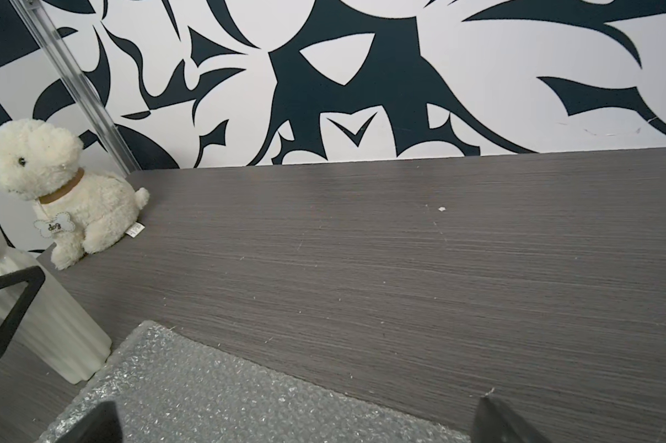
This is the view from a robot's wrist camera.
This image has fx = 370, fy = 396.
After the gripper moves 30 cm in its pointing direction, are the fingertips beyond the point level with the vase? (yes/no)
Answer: yes
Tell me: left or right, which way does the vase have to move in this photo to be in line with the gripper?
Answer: right
